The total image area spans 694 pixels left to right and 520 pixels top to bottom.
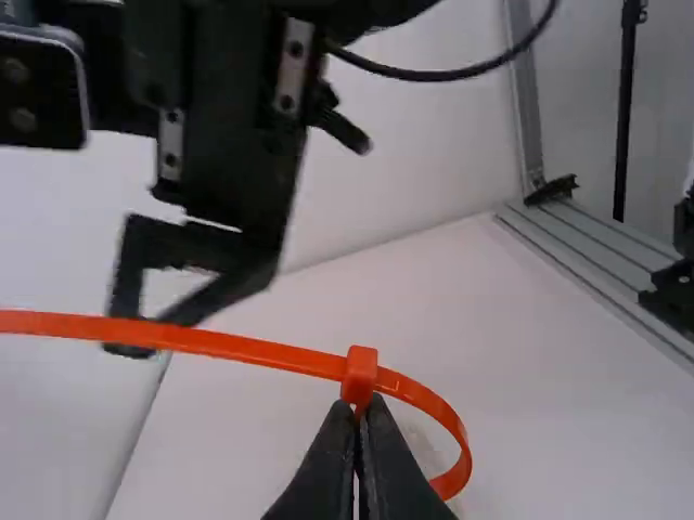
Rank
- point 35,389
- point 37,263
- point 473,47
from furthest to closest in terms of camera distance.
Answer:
point 473,47 → point 37,263 → point 35,389

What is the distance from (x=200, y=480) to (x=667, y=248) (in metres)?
0.680

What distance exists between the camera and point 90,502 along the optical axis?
49.3cm

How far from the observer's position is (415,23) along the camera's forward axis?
757 mm

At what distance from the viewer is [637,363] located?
0.471 metres

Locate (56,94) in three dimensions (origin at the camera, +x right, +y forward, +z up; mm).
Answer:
(-110, 155, 63)

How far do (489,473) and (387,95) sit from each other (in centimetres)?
66.2

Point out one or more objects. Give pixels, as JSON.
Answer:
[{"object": "orange cable tie", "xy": [252, 353]}]

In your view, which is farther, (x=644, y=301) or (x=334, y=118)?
(x=644, y=301)

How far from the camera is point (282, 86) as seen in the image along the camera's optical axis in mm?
159

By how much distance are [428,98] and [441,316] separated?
43.6cm

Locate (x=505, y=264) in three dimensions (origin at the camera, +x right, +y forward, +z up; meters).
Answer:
(0.257, 0.726, -0.001)

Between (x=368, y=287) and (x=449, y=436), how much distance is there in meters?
0.373

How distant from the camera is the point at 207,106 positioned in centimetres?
16.1

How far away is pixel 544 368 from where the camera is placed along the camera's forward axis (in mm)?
502

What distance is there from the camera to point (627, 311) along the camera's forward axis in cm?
52.8

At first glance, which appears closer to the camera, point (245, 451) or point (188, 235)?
point (188, 235)

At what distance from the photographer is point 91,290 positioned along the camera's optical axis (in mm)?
636
